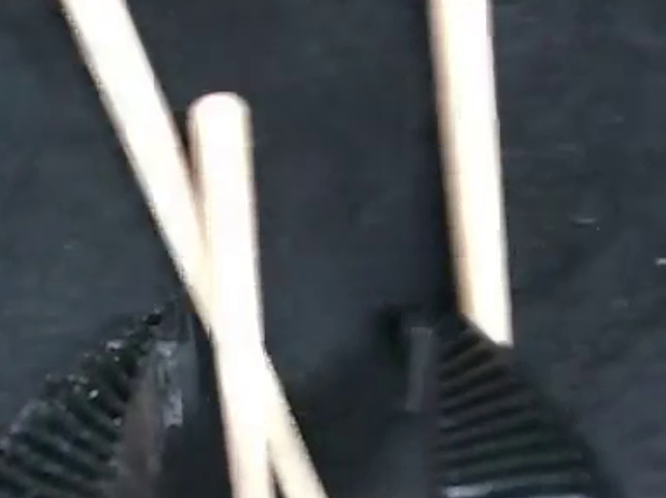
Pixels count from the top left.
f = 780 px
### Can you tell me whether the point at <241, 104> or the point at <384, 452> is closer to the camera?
the point at <241, 104>

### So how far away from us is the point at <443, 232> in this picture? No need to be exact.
around 5 inches

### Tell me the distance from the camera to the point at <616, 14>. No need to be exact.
around 4 inches

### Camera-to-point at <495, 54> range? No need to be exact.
around 4 inches

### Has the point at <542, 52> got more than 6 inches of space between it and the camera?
no

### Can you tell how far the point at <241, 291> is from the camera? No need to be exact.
around 5 inches

